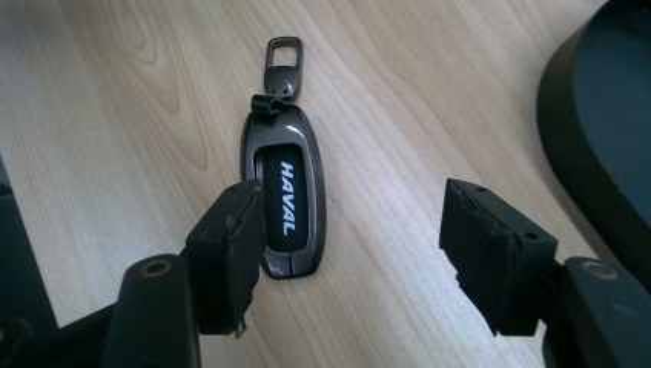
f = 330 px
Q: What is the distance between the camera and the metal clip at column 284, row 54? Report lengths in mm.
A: 201 mm
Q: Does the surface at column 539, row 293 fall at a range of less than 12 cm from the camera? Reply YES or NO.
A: YES
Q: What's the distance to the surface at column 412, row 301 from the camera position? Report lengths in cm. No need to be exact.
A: 17 cm
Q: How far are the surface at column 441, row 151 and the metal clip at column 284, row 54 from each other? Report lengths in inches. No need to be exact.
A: 4 in
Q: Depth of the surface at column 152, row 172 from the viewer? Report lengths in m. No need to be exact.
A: 0.18 m
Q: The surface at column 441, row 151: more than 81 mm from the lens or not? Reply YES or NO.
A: YES
